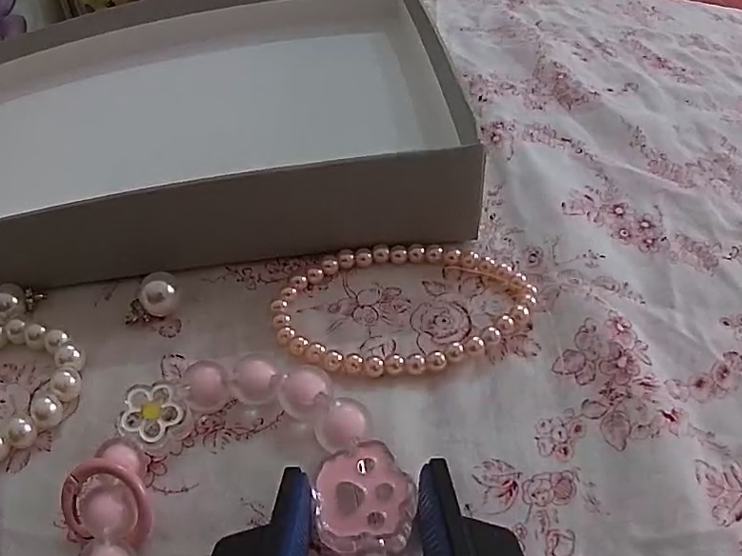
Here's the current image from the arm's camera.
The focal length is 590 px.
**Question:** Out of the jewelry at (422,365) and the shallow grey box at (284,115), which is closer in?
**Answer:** jewelry

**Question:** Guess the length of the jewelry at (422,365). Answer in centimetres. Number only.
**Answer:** 7.4

